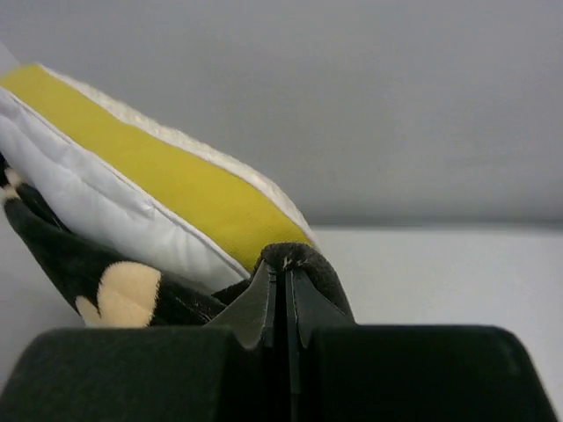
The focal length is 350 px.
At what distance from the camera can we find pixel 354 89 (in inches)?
23.88

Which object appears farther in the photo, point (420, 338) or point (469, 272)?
point (469, 272)

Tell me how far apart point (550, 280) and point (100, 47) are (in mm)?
951

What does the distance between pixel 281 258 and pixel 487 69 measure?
55.8 cm

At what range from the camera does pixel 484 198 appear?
71.9cm

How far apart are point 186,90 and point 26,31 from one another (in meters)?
0.331

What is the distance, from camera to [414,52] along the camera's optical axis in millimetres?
535

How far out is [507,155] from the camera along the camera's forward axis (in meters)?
0.630

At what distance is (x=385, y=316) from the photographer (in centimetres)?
65.3

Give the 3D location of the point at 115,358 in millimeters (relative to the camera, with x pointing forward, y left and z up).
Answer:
(32, 16, -14)

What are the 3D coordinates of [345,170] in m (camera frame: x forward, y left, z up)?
(0.754, -0.130, 0.094)

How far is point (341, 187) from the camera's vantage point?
0.797 meters

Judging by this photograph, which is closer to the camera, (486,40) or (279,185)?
(486,40)

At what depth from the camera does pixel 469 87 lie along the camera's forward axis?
55.6 centimetres

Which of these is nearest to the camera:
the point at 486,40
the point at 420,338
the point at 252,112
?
the point at 420,338

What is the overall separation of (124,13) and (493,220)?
842mm

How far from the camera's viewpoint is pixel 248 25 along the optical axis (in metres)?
0.567

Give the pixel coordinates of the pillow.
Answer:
(132, 185)
